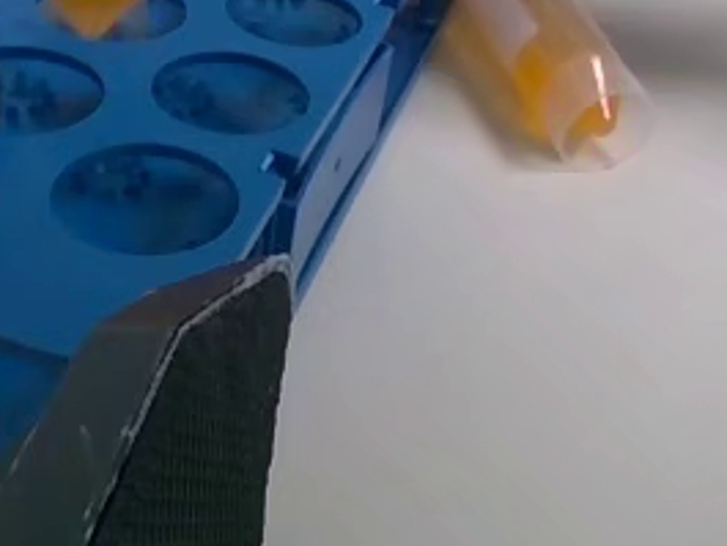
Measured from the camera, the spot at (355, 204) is 26.2 cm away.
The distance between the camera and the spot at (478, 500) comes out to 19.9 cm.
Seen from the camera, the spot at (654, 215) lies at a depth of 27.4 cm.
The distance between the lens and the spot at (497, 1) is 29.8 cm.
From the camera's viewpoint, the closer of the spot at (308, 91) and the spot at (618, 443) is the spot at (308, 91).
